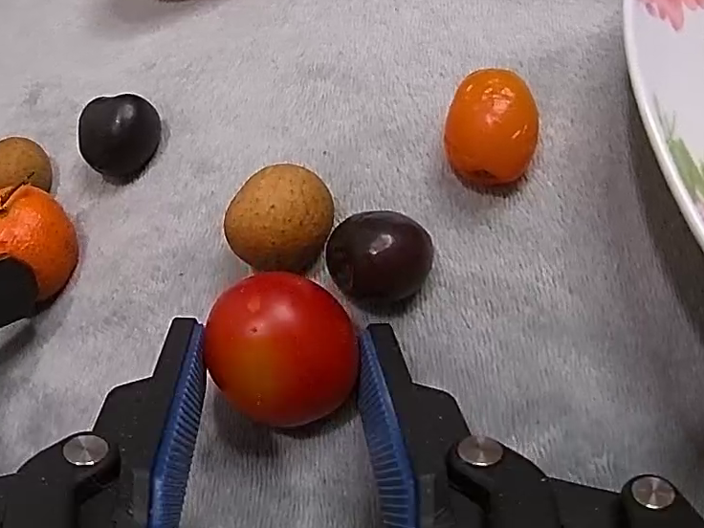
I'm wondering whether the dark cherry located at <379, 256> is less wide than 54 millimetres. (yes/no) Yes
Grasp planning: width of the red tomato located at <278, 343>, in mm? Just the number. 29
